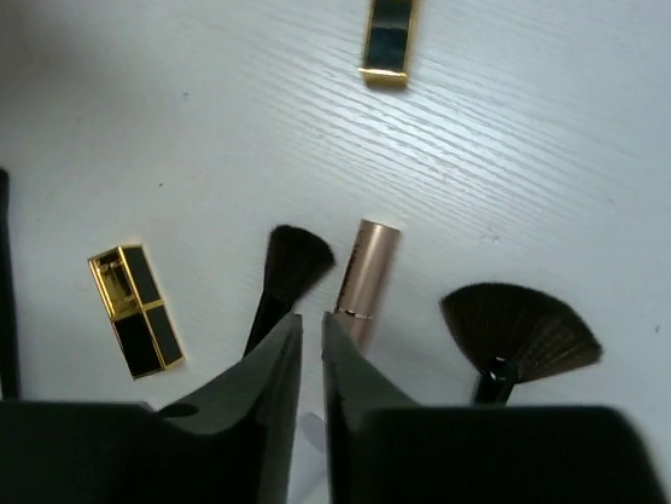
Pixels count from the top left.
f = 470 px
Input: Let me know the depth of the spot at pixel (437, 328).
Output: 25.3 centimeters, roughly.
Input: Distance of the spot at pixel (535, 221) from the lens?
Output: Roughly 24.1 centimeters from the viewpoint.
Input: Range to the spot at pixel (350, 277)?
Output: Close to 25.6 centimeters.
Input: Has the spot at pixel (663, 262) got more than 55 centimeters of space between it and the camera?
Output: Nope
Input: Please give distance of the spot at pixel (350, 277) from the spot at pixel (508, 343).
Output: I'd say 8.9 centimeters.
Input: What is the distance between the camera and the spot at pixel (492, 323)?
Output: The spot at pixel (492, 323) sits about 24.2 centimeters away.
